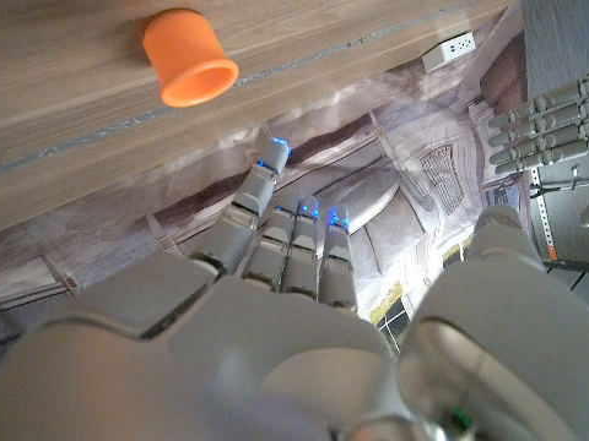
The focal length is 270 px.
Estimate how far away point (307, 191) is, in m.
0.636
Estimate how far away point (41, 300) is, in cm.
48.1
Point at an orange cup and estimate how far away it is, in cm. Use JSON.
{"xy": [180, 38], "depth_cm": 17.9}
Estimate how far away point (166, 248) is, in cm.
53.2
